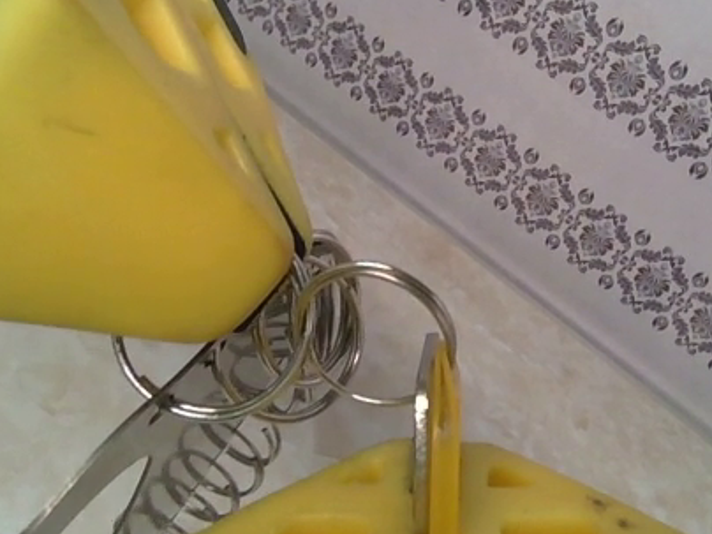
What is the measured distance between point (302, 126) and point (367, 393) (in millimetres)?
303

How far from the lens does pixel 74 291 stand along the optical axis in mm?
68

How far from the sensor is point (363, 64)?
659 millimetres

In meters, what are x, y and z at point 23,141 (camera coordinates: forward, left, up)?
(0.058, 0.026, 0.010)

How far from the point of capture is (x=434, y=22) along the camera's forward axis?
0.600 metres

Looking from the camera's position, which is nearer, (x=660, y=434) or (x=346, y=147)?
(x=660, y=434)

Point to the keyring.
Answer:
(300,326)

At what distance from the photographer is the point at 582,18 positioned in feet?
1.728

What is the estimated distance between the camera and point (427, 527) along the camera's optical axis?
7.1 centimetres

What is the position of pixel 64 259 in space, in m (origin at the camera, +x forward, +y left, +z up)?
(0.066, 0.026, 0.001)

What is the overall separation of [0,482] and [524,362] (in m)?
0.364

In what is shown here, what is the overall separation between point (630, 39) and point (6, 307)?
0.541 m

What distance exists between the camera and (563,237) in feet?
2.007

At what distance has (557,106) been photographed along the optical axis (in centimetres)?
56.7

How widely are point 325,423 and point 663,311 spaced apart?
323 millimetres

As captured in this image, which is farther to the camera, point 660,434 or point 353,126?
point 353,126

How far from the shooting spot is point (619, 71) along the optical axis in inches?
20.75
